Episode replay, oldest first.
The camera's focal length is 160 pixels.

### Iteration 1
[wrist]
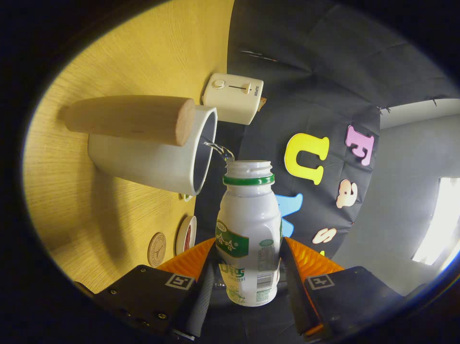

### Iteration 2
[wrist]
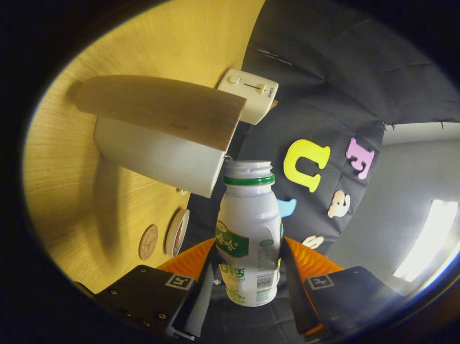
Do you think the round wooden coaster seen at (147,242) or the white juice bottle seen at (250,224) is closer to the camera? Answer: The white juice bottle.
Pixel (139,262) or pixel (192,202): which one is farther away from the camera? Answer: Pixel (192,202).
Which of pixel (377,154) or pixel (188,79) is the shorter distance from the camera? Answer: Pixel (188,79).
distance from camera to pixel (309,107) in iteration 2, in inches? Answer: 38 inches.
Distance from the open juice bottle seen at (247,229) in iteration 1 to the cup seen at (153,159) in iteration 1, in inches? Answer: 3 inches.
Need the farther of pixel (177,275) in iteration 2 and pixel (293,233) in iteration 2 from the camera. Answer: Pixel (293,233) in iteration 2.
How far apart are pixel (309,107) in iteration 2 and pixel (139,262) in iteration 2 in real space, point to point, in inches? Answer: 52 inches.
